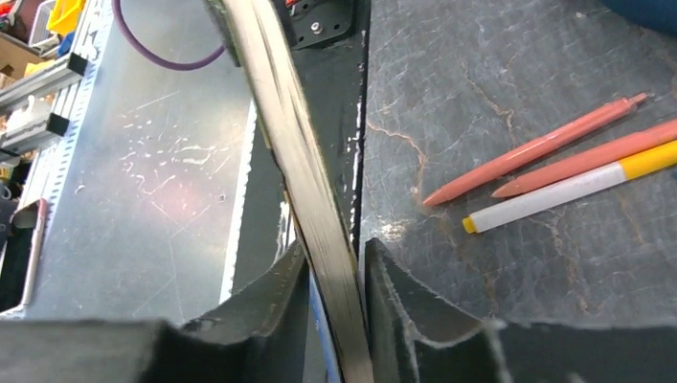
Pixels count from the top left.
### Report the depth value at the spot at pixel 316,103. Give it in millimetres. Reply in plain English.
Its depth is about 375 millimeters.

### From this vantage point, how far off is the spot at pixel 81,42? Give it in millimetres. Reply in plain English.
Estimated at 707 millimeters.

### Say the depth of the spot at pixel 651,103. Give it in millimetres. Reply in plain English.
I'd say 238 millimeters.

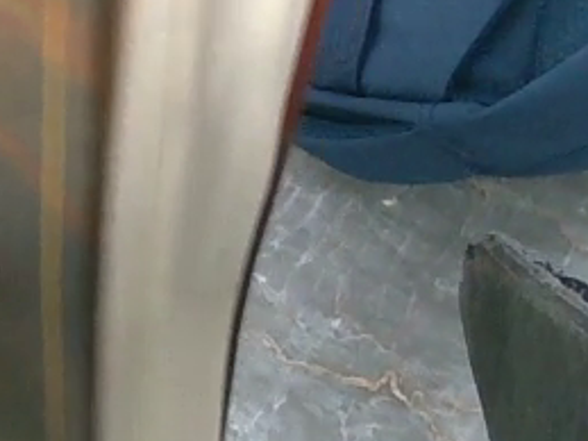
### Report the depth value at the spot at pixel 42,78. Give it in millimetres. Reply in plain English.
Its depth is about 113 millimeters.

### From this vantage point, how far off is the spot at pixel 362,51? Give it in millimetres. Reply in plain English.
Estimated at 372 millimeters.

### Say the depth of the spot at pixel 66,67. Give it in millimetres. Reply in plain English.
I'd say 110 millimeters.

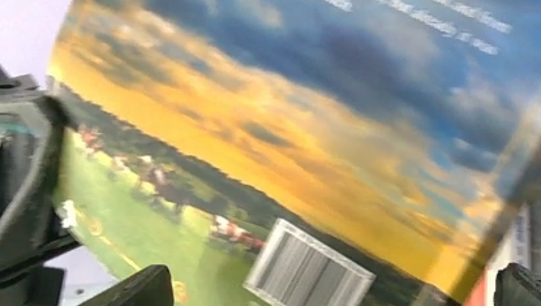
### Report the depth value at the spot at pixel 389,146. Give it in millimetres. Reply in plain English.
Its depth is about 145 millimeters.

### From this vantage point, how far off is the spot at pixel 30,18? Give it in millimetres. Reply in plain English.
Estimated at 748 millimeters.

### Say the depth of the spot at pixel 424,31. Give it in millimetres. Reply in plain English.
I'd say 145 millimeters.

